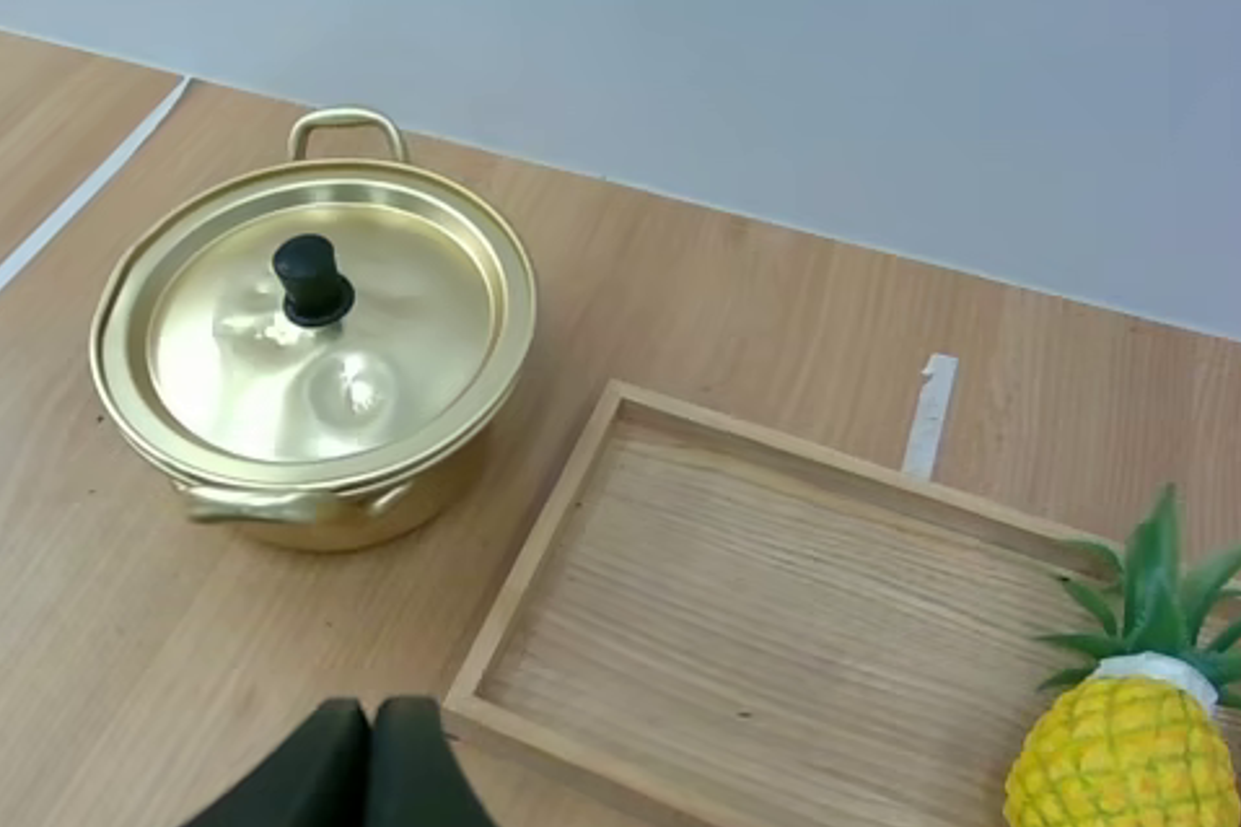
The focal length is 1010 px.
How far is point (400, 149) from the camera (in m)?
0.438
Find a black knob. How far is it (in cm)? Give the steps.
Position in the image: (312, 281)
Edges: (288, 239), (330, 323)
Size in pixels = sqrt((330 - 288)^2 + (323 - 239)^2) = 94 px
Physical size ≈ 3.3 cm
Distance from the camera = focal length * physical size / size in pixels = 1010 * 3.3 / 94 = 35.5 cm
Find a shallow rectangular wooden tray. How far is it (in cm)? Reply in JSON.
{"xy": [770, 646], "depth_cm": 36.6}
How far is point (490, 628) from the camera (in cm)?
35.8
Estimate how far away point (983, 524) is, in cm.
37.9
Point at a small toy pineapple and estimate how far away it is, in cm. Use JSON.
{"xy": [1120, 784], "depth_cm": 27.6}
